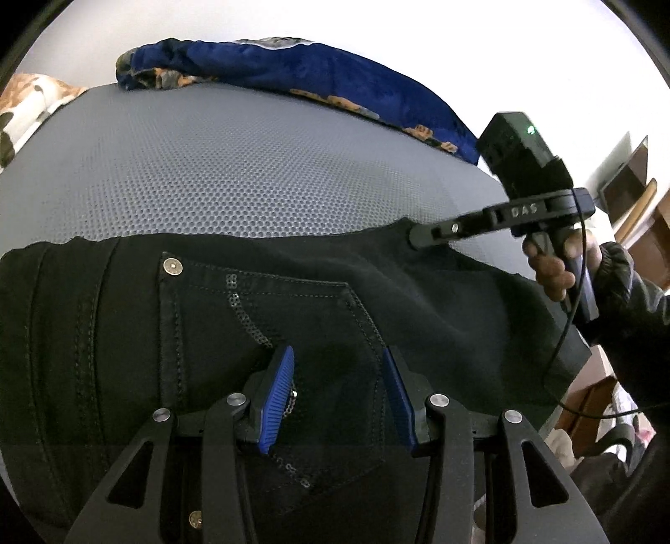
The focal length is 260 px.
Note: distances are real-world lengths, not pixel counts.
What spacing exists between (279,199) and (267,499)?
201 millimetres

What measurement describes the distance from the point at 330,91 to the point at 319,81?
0.089 feet

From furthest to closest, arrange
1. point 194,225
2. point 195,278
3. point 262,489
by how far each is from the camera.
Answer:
point 194,225
point 195,278
point 262,489

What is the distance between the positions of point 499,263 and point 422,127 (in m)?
0.332

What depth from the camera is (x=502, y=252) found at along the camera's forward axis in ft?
1.122

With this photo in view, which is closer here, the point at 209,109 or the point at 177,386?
the point at 177,386

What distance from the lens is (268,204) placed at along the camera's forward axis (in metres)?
0.190

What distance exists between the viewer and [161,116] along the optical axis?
8.13 inches

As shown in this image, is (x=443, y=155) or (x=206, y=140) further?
(x=443, y=155)

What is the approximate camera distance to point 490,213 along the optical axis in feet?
0.565

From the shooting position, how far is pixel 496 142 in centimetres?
17.9

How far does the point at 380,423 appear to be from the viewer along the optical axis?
117 mm

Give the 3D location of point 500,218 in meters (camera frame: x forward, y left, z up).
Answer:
(0.171, -0.132, 0.052)

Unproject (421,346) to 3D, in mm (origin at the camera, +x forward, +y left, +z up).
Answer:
(158, -56, -42)

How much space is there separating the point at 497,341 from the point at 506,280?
0.089 m

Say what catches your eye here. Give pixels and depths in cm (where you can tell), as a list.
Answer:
- blue blanket [293, 71]: 30.6 cm
- back pocket [293, 335]: 12.6 cm
- grey mesh mattress [235, 168]

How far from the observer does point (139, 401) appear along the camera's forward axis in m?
0.070

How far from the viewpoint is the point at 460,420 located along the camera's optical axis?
0.202ft
